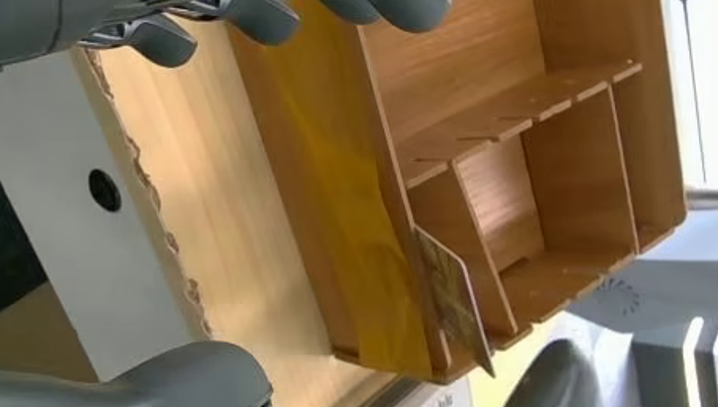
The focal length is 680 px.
[request] How much distance separates the camera from point (329, 222) in millimetres?
[reply] The distance between the lens and point (329, 222) is 316 millimeters.
[request] How much distance separates the camera from point (331, 230) in millimetres?
[reply] The distance between the lens and point (331, 230) is 318 millimeters.
[request] How much distance separates the camera from point (332, 352) in millimetres?
[reply] The distance between the lens and point (332, 352) is 356 millimeters.
[request] How much distance separates the camera from point (585, 174) in millimetres?
[reply] The distance between the lens and point (585, 174) is 373 millimeters.
[request] How much distance separates the camera from point (570, 67) in millimetres?
[reply] The distance between the lens and point (570, 67) is 374 millimeters.
[request] How much distance separates the camera from point (481, 32) in millimetres?
[reply] The distance between the lens and point (481, 32) is 354 millimeters.
